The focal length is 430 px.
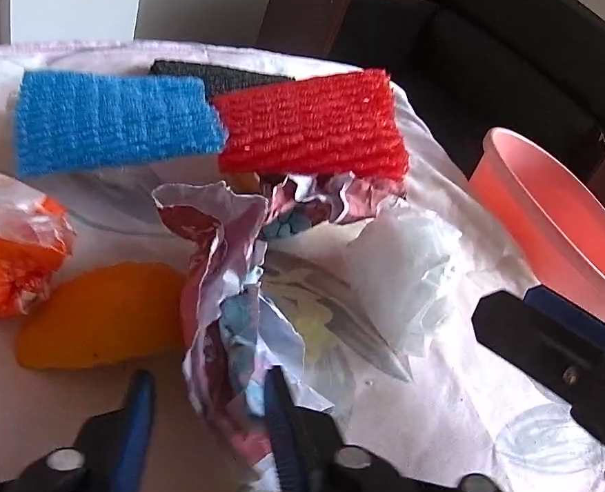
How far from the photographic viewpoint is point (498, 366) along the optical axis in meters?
0.22

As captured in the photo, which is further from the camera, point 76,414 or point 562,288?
point 562,288

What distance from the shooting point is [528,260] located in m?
0.30

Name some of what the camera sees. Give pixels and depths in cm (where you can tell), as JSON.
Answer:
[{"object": "crumpled printed wrapper", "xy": [235, 275], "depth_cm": 12.0}, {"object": "dark chair", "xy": [525, 34], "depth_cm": 97.1}, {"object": "orange-and-clear packet", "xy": [7, 261]}, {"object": "orange peel slice", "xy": [104, 320], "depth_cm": 12.9}, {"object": "red foam net", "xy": [314, 123]}, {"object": "blue foam net", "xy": [114, 123]}]

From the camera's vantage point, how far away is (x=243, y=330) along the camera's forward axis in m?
0.12

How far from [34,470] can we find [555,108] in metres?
1.22

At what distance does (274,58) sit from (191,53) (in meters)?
0.07

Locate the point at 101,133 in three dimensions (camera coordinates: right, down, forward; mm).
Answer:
(-79, -47, 154)

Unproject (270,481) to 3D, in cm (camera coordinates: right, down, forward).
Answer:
(-0.8, 8.2, 13.2)

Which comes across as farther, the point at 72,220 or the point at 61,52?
the point at 61,52

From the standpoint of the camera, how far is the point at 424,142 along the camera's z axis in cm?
35.9

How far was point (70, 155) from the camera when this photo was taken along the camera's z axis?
146mm

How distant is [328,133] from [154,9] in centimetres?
110.8

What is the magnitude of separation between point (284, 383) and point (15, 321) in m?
0.11

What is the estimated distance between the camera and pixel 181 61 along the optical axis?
0.27 meters

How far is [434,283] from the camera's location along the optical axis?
6.69 inches

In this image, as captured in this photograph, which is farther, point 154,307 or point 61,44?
point 61,44

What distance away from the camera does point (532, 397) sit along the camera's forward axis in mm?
210
